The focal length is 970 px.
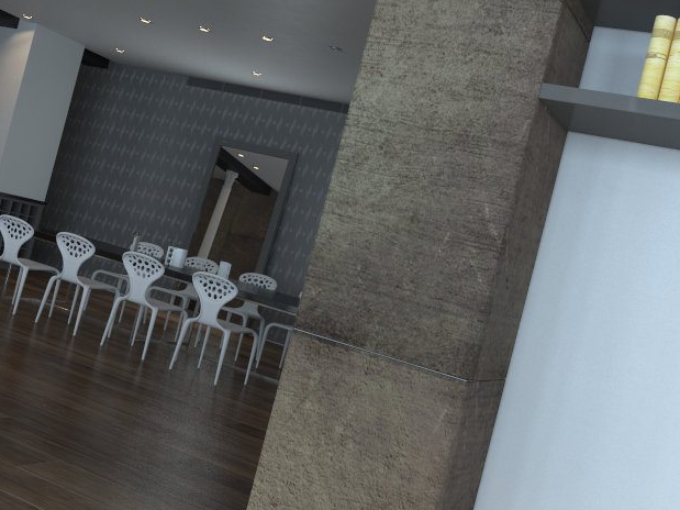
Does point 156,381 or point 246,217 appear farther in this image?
point 246,217

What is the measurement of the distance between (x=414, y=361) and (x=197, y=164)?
33.3 ft

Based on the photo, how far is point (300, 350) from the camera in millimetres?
2680

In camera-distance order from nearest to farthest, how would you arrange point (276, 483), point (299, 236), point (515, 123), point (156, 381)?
point (515, 123) → point (276, 483) → point (156, 381) → point (299, 236)

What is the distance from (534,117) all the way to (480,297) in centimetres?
48

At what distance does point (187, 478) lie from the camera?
4709 mm

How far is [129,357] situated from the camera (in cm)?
779

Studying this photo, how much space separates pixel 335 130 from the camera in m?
11.7

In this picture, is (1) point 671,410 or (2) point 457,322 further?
(1) point 671,410

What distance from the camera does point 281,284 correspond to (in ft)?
38.6

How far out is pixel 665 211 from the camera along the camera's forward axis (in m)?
2.74

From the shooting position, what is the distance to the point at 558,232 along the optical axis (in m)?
2.85

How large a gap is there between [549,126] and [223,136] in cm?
990

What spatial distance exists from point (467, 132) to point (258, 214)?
30.9 feet

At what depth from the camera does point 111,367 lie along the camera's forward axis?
7.14 m

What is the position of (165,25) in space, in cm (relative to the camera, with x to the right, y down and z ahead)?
(-173, -228, 952)

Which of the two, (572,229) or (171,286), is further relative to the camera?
(171,286)

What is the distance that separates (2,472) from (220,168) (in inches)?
331

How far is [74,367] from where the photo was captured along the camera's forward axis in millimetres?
6743

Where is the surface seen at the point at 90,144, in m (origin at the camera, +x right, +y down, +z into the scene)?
(-3.41, -1.51, 13.10)

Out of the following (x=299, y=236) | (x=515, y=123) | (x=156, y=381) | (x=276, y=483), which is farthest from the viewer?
(x=299, y=236)

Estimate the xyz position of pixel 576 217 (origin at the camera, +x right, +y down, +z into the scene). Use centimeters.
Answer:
(67, -11, 283)

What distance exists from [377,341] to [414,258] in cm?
24
